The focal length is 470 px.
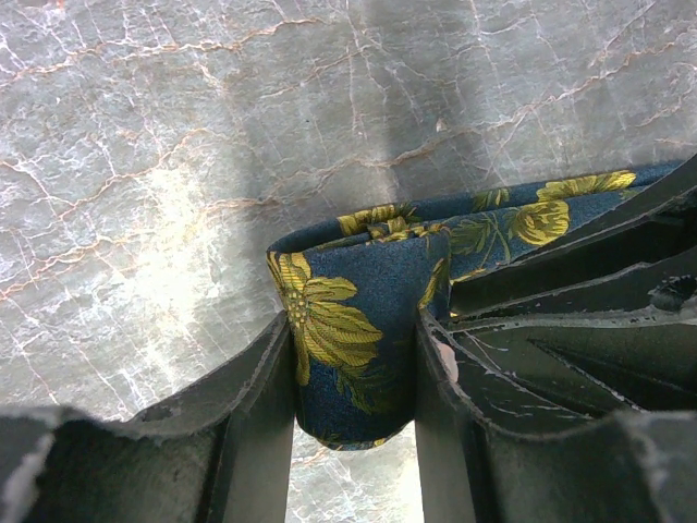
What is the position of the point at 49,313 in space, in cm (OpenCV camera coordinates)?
(-10.7, 1.8, 16.9)

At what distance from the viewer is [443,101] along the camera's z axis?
0.580 ft

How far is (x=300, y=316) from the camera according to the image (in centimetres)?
11.7

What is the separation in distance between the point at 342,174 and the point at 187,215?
5.8cm

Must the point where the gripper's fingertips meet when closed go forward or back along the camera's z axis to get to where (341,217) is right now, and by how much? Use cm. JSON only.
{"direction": "forward", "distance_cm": 1.9}

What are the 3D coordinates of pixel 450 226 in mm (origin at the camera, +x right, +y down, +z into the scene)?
(38, -13, 176)

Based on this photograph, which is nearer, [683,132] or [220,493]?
[220,493]

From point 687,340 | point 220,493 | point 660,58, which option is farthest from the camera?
point 660,58

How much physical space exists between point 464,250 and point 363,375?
81 mm

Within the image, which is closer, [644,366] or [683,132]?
[644,366]

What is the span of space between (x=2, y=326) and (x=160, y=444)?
0.535 feet

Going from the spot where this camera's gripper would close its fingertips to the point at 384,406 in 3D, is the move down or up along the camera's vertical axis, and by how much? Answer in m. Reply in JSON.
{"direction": "down", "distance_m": 0.018}

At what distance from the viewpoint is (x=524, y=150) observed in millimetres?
186

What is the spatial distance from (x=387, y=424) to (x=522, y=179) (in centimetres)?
11.8

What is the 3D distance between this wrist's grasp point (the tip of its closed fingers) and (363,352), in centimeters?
3.5

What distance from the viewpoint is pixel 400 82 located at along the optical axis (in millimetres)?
173

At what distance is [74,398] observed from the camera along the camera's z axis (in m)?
0.177

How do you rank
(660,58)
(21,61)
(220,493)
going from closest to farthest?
(220,493), (21,61), (660,58)

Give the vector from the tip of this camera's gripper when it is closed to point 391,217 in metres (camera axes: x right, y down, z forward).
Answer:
(0.014, -0.036, 0.028)

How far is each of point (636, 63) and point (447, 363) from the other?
0.540 ft

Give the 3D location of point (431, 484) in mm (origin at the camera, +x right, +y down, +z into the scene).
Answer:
(18, 48, 100)

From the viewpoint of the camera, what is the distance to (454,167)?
0.599ft

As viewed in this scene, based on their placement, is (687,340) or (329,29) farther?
(329,29)

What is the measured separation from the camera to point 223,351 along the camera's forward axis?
183 mm

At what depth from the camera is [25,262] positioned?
165mm

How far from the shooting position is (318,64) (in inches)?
6.58

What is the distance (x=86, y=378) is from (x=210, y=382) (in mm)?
113
